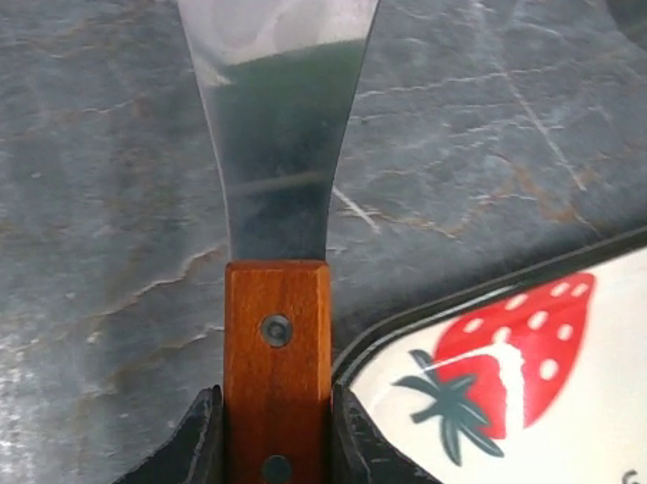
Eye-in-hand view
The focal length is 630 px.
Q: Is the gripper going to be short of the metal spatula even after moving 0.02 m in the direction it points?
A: yes
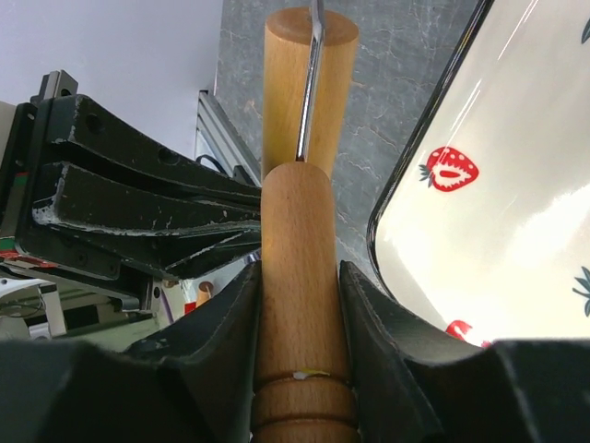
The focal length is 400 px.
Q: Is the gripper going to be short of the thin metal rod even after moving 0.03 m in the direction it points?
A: yes
